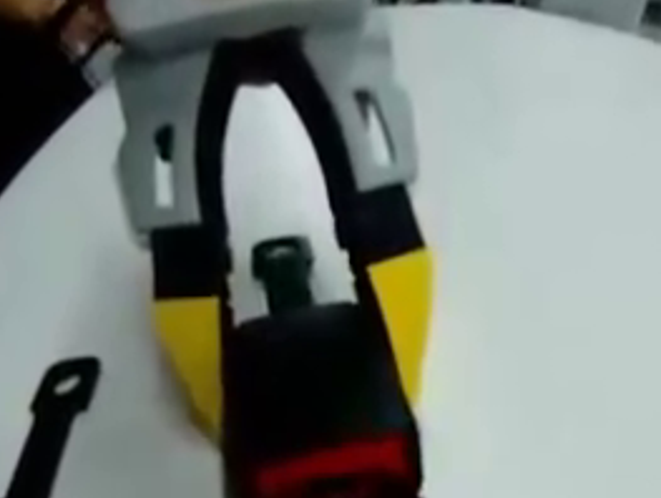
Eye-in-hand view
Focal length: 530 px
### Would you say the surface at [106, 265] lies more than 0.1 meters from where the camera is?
yes

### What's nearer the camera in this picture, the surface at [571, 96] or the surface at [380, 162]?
the surface at [380, 162]

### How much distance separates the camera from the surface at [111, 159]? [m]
0.450 meters

